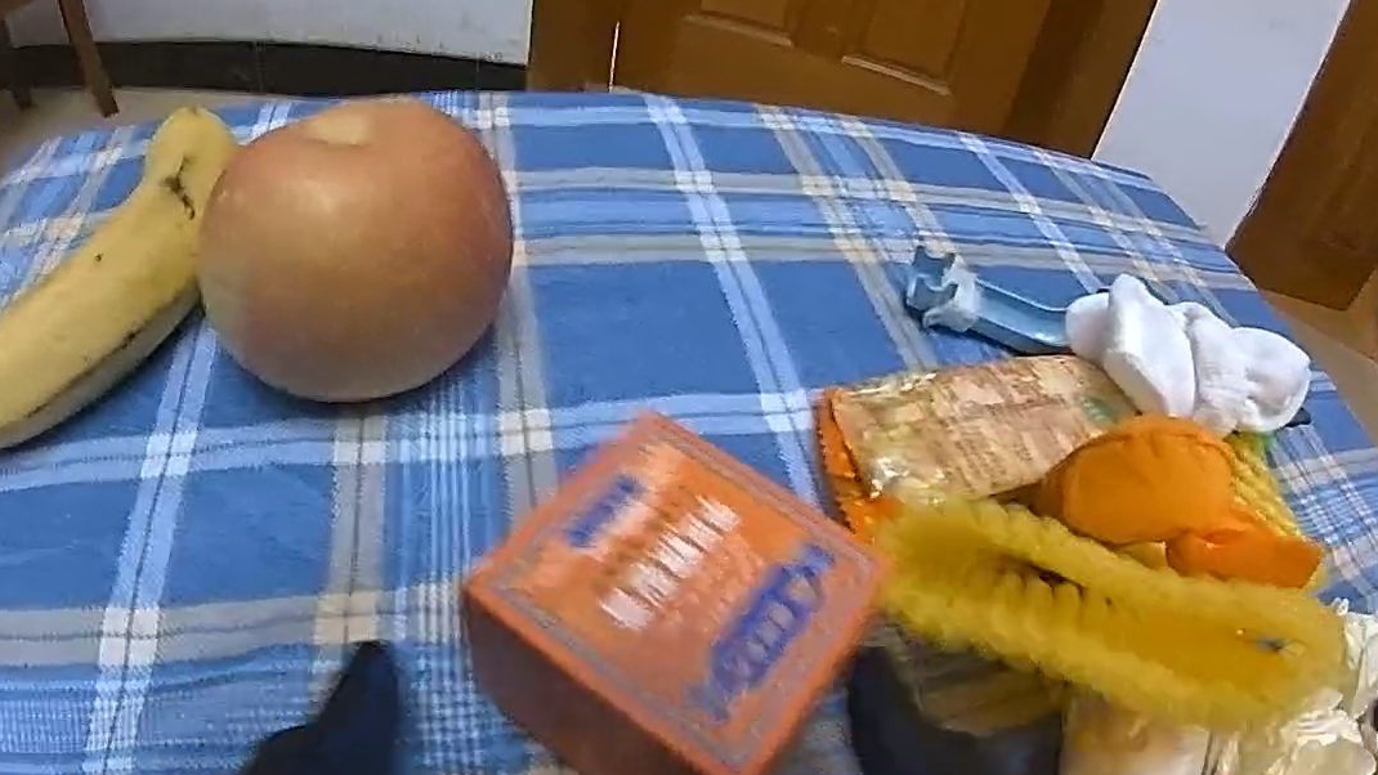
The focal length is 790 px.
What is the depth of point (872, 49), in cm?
129.8
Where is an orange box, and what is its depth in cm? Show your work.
Pixel: (662, 623)
Edges: (529, 517), (804, 720)
Size in the image = sqrt((804 - 529)**2 + (720 - 517)**2) = 342 px
True size ~ 4.8 cm
Distance from the camera = focal length * true size / size in the image = 790 * 4.8 / 342 = 11.1 cm
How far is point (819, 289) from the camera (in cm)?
22.8
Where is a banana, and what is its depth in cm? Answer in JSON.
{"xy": [83, 327], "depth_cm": 14.8}
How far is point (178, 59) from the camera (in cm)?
133.8
